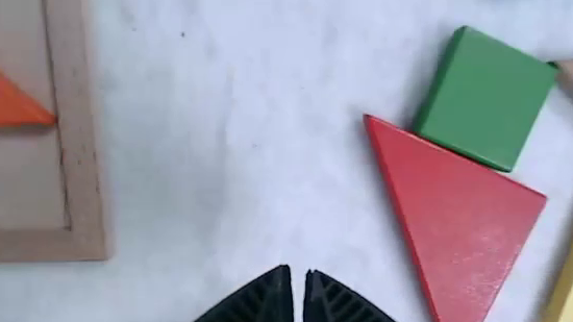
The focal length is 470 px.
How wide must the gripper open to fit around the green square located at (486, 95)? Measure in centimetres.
The green square located at (486, 95): about 3.6 cm.
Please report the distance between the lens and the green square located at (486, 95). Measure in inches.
It's roughly 5.9 in from the lens.
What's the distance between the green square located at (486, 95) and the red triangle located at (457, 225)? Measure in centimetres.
About 4.3 cm, straight-line.
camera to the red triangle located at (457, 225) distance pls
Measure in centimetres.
Close to 15.8 cm.
